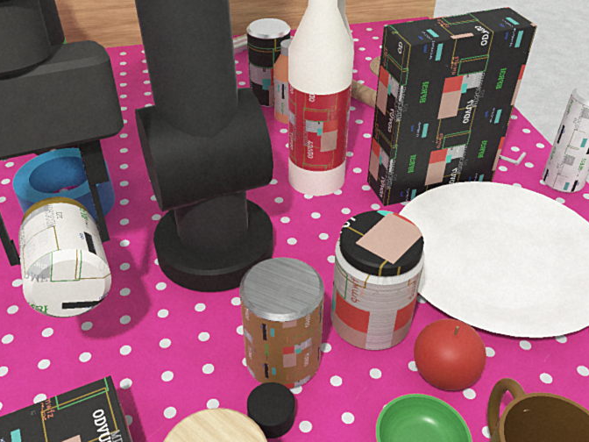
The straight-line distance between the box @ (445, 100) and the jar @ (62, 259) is 45 centimetres.
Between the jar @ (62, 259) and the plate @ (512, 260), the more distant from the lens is the plate.
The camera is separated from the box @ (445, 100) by 67 centimetres.
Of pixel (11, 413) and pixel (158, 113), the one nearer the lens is pixel (11, 413).
